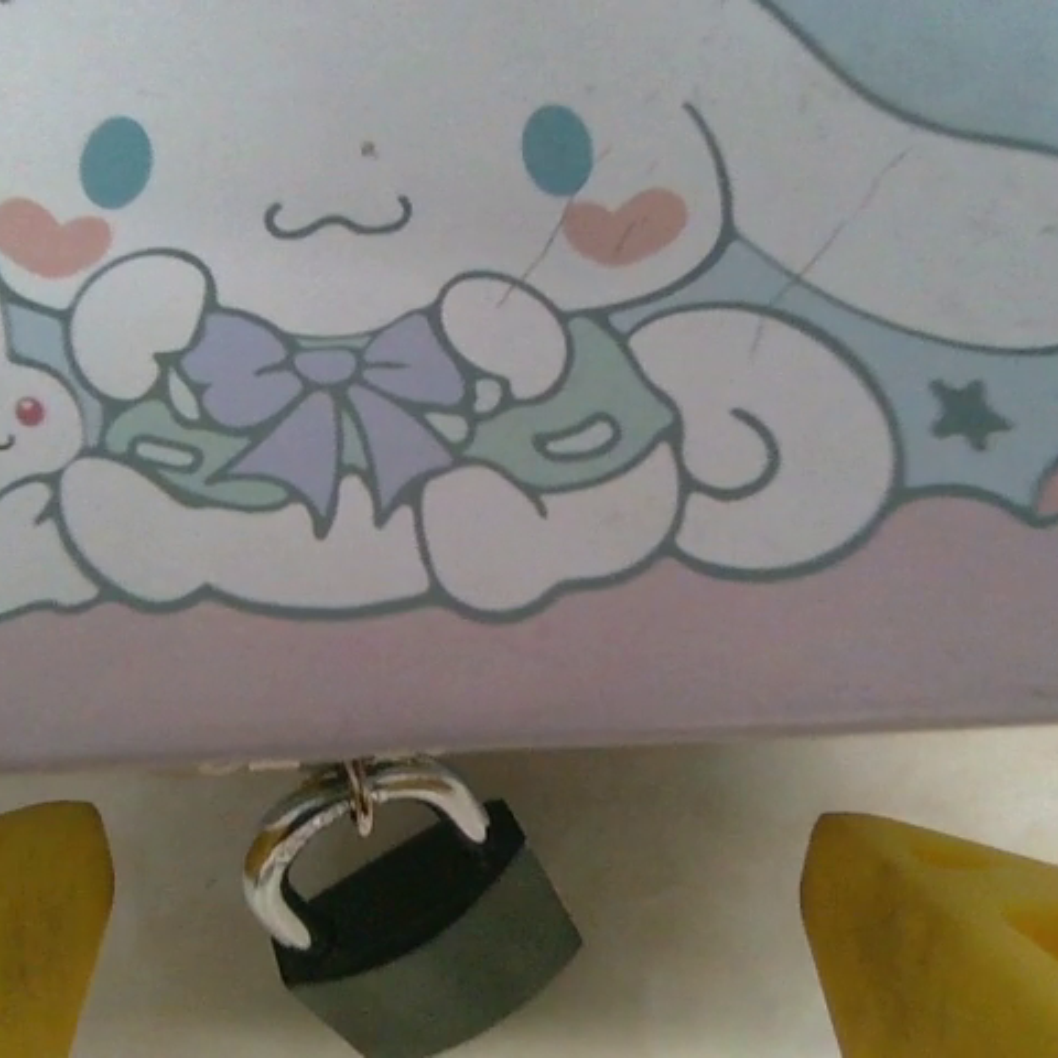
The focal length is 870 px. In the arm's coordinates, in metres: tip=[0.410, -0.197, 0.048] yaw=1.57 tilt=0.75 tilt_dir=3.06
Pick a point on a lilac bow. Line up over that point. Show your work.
Lilac bow: pixel (261, 384)
Where the gripper would land: (440, 838)
Offset right in the picture ≈ -0.017 m
Offset up in the picture ≈ 0.034 m
Picture right, in the arm's axes = (cos(yaw), sin(yaw)) = (cos(1.57), sin(1.57)) = (0.001, 1.000)
Picture up, in the arm's axes = (-sin(yaw), cos(yaw)) = (-1.000, 0.001)
Move = offset right × picture right + offset up × picture up = -0.017 × (0.001, 1.000) + 0.034 × (-1.000, 0.001) = (-0.034, -0.017) m
New position = tip + move = (0.410, -0.197) + (-0.034, -0.017) = (0.376, -0.214) m
Length of the move = √((-0.034)² + (-0.017)²) = 0.038 m
Lined up before moving (within 0.02 m)? 0.038 ≥ 0.02, so no
